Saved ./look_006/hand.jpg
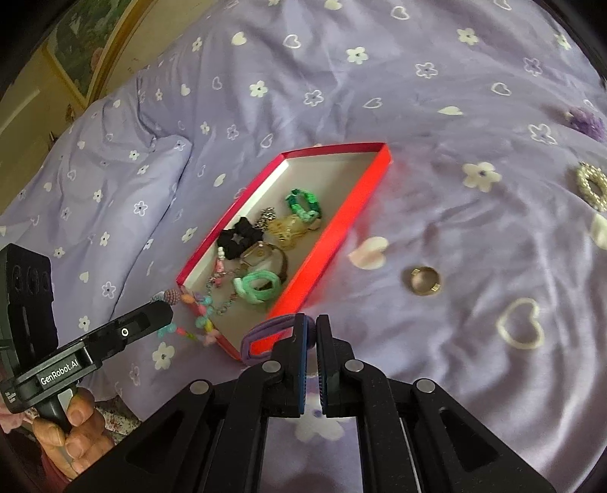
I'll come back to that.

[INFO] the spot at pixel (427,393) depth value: 6.2 centimetres
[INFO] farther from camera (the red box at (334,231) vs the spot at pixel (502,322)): The red box at (334,231)
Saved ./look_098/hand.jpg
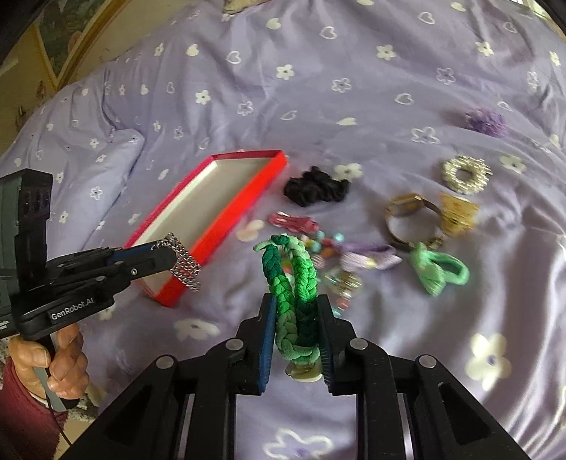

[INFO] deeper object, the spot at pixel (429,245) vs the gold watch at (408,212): The gold watch at (408,212)
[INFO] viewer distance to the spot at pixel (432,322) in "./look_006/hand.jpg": 13.8 centimetres
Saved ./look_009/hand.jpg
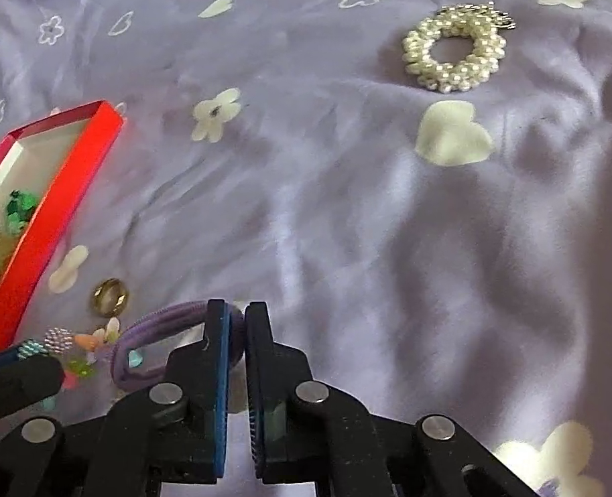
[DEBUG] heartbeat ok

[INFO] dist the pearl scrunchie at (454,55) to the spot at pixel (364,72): 5.3 centimetres
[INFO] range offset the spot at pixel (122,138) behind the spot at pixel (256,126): 6.9 centimetres
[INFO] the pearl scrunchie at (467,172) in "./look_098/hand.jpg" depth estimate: 20.6 centimetres
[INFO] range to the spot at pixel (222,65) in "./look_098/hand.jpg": 47.4 centimetres
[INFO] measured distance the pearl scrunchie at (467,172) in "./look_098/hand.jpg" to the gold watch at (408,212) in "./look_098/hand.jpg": 10.5 centimetres
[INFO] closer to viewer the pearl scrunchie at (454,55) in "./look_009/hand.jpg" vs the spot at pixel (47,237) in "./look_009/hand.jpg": The pearl scrunchie at (454,55) in "./look_009/hand.jpg"
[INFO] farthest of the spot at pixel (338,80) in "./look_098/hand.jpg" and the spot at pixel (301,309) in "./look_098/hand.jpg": The spot at pixel (338,80) in "./look_098/hand.jpg"
